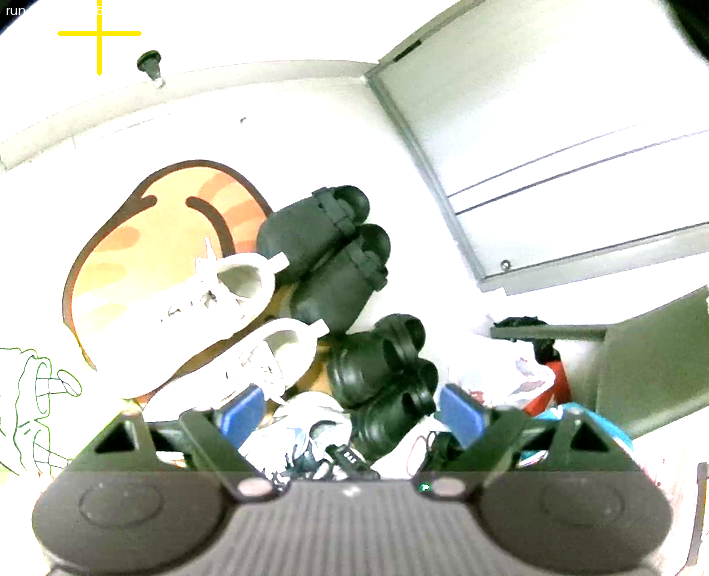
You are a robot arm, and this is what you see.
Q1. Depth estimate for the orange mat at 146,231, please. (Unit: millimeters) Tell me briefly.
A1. Around 402 mm.

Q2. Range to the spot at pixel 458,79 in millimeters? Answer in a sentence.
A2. I'd estimate 633 mm.

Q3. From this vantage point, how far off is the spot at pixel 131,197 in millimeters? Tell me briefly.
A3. 389 mm from the camera.

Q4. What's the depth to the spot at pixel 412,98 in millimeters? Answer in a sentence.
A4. The camera is 742 mm from the spot at pixel 412,98.

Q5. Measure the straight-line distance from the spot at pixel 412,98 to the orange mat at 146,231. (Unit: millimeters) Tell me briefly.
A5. About 737 mm apart.

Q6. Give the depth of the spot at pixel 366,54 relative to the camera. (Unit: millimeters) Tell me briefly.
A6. 661 mm or so.

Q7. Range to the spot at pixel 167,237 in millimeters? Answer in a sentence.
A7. It's 422 mm away.

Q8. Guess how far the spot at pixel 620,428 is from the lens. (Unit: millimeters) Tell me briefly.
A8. 388 mm, roughly.

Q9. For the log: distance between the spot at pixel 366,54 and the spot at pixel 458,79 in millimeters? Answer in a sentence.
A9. I get 246 mm.

